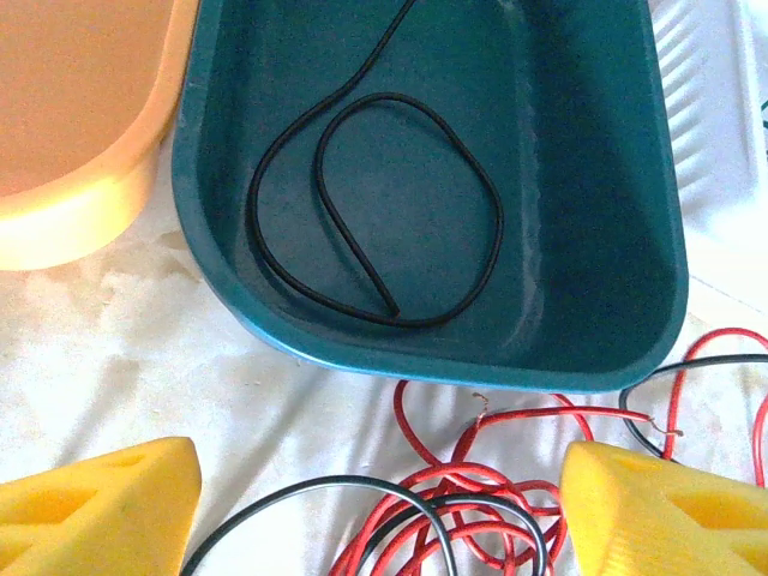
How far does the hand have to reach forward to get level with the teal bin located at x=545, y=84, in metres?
0.190 metres

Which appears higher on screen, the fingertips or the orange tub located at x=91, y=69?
the orange tub located at x=91, y=69

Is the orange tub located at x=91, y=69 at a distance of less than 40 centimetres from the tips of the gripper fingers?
yes

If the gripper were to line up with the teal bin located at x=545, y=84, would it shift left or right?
right

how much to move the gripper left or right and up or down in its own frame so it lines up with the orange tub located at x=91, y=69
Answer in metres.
0.105 metres to the left, 0.070 metres up

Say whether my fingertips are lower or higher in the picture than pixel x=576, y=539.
higher

